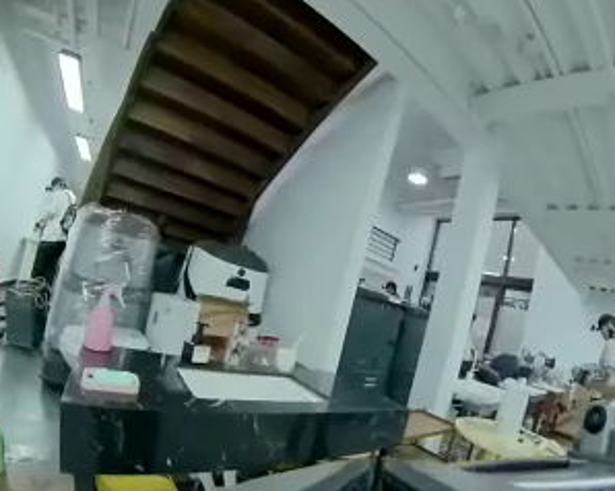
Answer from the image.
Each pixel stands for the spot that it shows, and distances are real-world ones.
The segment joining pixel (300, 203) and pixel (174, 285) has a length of 1.16 m.
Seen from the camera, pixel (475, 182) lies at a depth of 2.15 m.
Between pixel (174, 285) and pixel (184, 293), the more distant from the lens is pixel (174, 285).
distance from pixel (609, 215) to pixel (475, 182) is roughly 1.85 m
